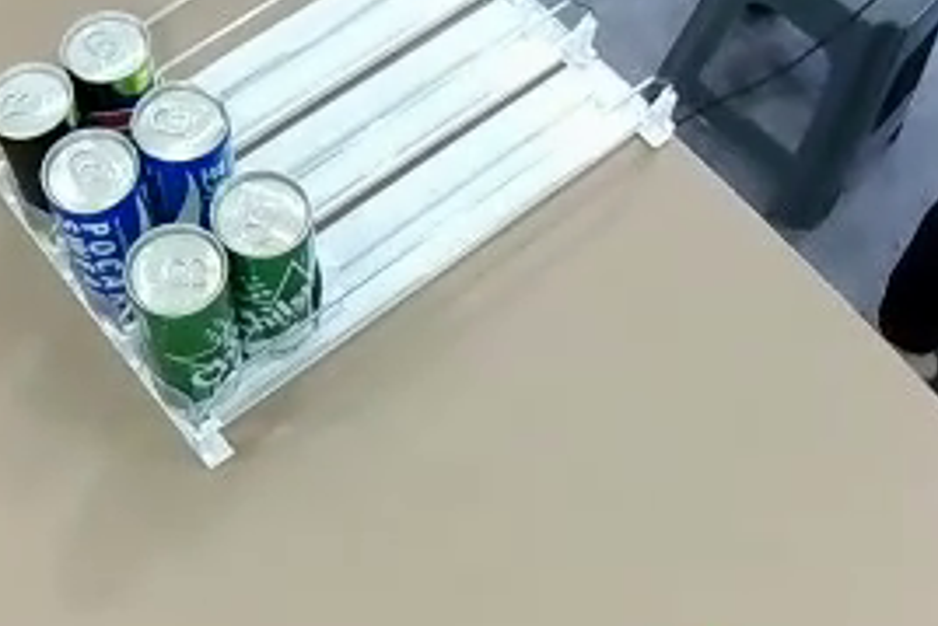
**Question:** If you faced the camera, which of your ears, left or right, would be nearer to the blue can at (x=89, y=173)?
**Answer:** right

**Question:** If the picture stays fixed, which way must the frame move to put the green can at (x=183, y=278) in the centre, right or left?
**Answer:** left

